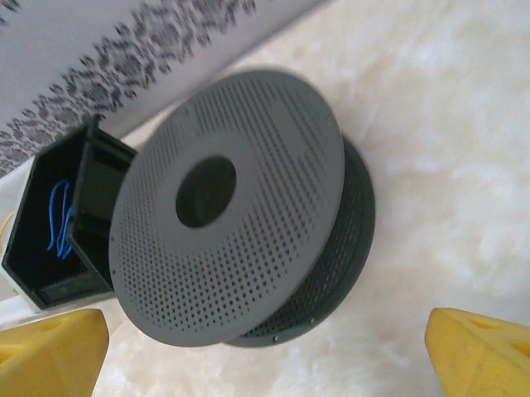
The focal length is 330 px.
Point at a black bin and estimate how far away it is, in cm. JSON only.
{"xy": [87, 160], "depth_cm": 31.4}
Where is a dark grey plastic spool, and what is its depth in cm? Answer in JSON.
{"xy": [225, 219], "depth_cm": 20.3}
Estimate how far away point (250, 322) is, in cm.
16.7
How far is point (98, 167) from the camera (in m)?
0.327
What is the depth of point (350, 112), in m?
0.264
